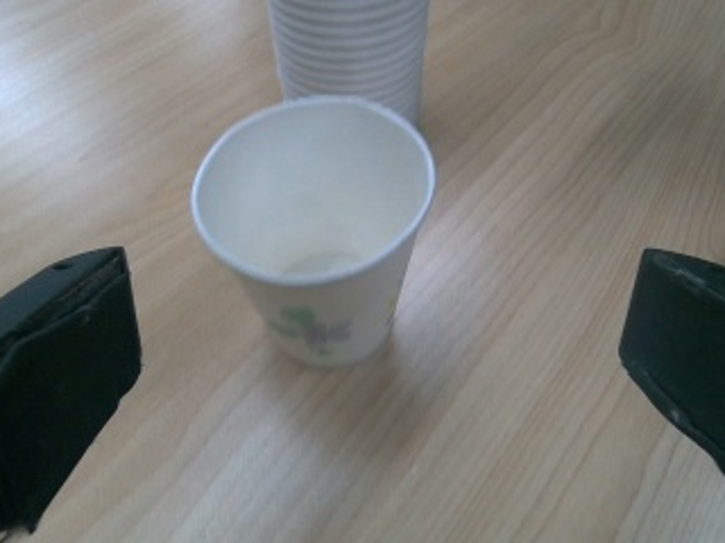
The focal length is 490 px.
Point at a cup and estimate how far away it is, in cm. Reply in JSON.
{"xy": [350, 41], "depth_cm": 20.0}
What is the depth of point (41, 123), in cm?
29.1
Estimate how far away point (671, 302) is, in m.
0.08
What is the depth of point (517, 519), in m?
0.16
